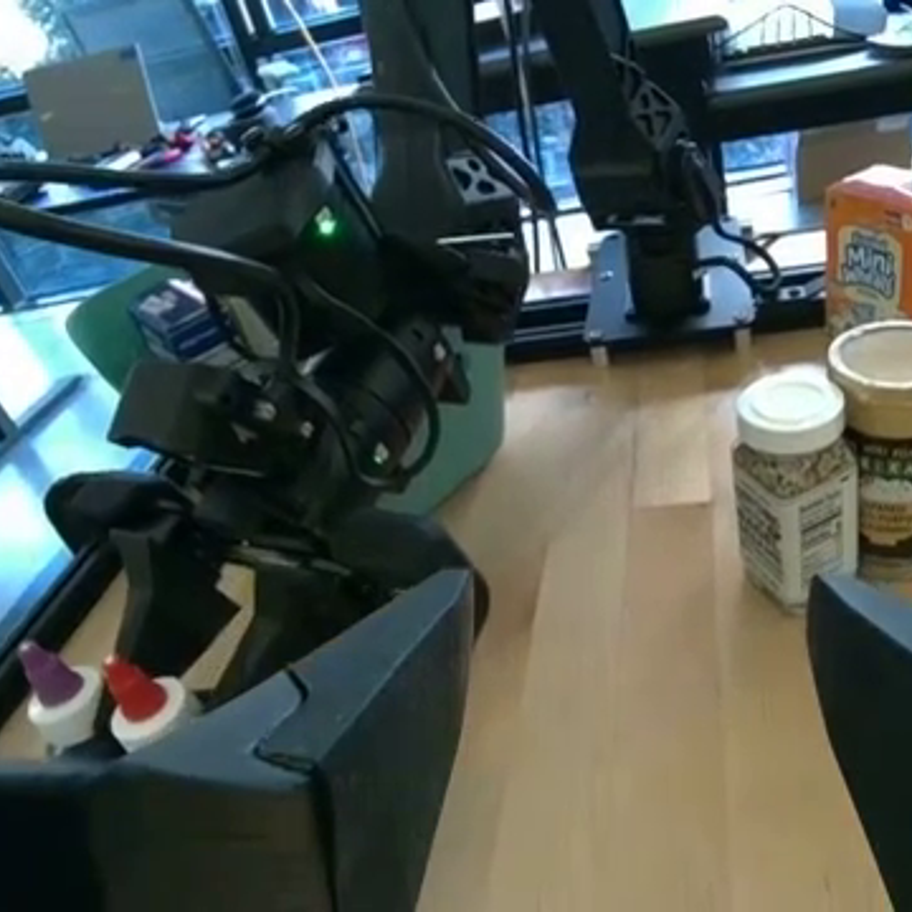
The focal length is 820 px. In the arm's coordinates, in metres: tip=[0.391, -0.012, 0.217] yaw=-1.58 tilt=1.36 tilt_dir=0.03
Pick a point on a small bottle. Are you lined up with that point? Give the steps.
Small bottle: at (67, 687)
Where the gripper would land if it went straight down: below the picture
Error right in the picture ~ -0.215 m
Error up in the picture ~ 0.124 m
Picture right, in the arm's axes = (cos(yaw), sin(yaw)) = (cos(-1.58), sin(-1.58)) = (-0.009, -1.000)
Picture up, in the arm's axes = (-sin(yaw), cos(yaw)) = (1.000, -0.009)
Move = error right * picture right + error up * picture up = -0.215 * (-0.009, -1.000) + 0.124 * (1.000, -0.009) = (0.126, 0.214) m
New position = tip + move = (0.391, -0.012) + (0.126, 0.214) = (0.517, 0.202) m
Distance to move = sqrt(0.126**2 + 0.214**2) = 0.248 m
Lined up (within 0.02 m)? 0.248 >= 0.02, so no
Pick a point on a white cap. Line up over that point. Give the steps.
White cap: at (789, 406)
Where the gripper would land if it went straight down: below the picture
Error right in the picture ~ 0.068 m
Error up in the picture ~ 0.223 m
Picture right, in the arm's axes = (cos(yaw), sin(yaw)) = (cos(-1.58), sin(-1.58)) = (-0.009, -1.000)
Picture up, in the arm's axes = (-sin(yaw), cos(yaw)) = (1.000, -0.009)
Move = error right * picture right + error up * picture up = 0.068 * (-0.009, -1.000) + 0.223 * (1.000, -0.009) = (0.222, -0.070) m
New position = tip + move = (0.391, -0.012) + (0.222, -0.070) = (0.613, -0.082) m
Distance to move = sqrt(0.222**2 + (-0.070)**2) = 0.233 m
Lined up to begin with (within 0.02 m)? 0.233 >= 0.02, so no
